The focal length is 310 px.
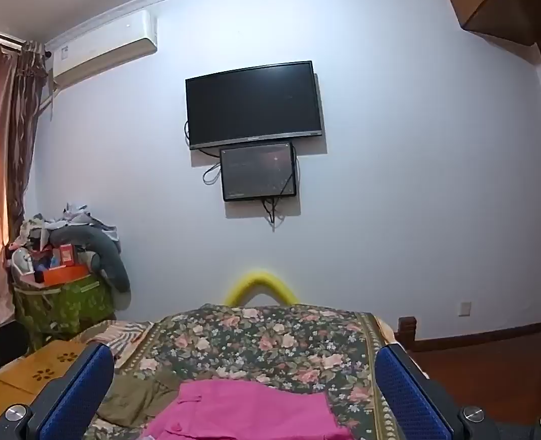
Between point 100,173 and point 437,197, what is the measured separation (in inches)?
82.64

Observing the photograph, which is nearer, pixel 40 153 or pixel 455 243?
pixel 455 243

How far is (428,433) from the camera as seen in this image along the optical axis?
0.069 metres

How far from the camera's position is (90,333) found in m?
1.120

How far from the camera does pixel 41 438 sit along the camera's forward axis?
51 mm

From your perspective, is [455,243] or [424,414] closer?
[424,414]

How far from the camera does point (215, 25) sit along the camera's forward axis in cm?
169.5

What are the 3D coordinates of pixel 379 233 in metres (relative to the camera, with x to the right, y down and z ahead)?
(0.602, 0.063, 1.657)

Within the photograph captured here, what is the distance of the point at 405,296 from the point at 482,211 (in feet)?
2.333

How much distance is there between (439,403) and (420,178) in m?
1.754

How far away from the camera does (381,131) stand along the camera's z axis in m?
1.624

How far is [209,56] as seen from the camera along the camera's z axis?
1.714 m

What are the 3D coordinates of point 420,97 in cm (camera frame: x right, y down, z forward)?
(88.0, -73.3, 158.0)

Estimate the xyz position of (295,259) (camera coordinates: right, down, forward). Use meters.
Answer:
(0.139, 0.219, 1.723)

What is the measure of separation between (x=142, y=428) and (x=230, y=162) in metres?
1.401

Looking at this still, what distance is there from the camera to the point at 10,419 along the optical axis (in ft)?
0.164

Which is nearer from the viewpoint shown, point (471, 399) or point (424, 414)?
point (424, 414)

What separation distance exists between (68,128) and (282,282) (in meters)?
1.864

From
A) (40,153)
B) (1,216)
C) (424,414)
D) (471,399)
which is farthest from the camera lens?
(40,153)

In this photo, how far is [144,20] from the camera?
62.96 inches

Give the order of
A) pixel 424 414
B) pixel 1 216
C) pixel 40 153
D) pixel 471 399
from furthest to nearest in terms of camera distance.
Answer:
pixel 40 153 → pixel 1 216 → pixel 471 399 → pixel 424 414

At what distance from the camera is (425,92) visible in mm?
1573

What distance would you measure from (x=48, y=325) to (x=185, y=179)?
48.57 inches
